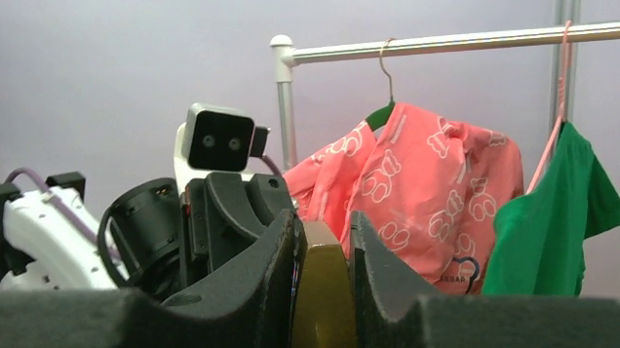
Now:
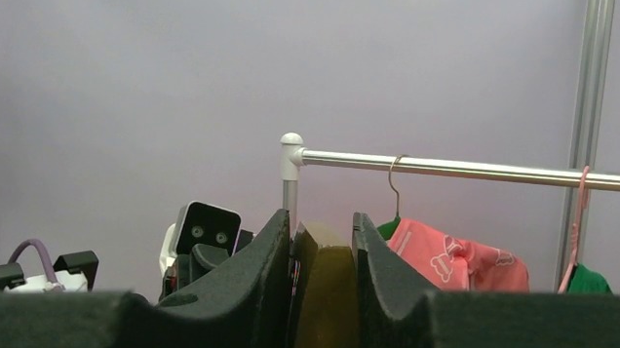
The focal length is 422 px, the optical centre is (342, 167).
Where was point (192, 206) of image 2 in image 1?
moved
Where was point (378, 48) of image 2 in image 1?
out of view
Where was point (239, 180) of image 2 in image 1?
[233, 99]
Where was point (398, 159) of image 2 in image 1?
[386, 43]
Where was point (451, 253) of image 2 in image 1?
[446, 134]
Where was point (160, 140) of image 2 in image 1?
[150, 65]
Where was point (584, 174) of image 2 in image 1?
[567, 27]
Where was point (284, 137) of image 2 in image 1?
[273, 40]
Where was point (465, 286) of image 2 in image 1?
[462, 165]
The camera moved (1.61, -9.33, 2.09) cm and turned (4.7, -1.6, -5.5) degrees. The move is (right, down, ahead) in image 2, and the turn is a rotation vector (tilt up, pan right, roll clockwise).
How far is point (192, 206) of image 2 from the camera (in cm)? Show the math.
Match in image 1: it moved, so can't triangulate
Depth by eye ≈ 28.9 cm
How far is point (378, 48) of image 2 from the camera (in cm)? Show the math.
Match in image 1: out of view, so can't triangulate
Depth by eye ≈ 70.1 cm
